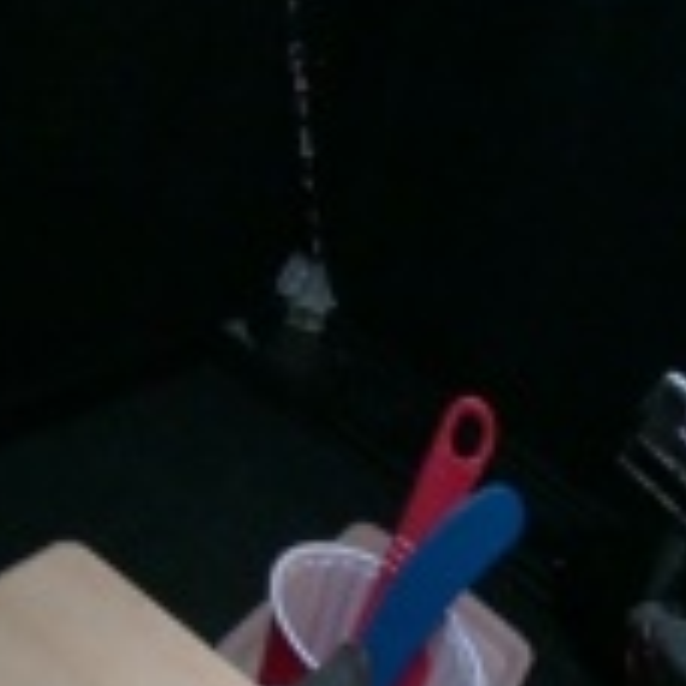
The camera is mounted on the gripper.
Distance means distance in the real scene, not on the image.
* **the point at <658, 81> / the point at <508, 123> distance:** 15 cm
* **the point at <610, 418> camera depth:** 93 cm
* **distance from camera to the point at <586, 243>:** 92 cm
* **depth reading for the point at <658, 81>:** 87 cm
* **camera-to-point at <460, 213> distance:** 97 cm
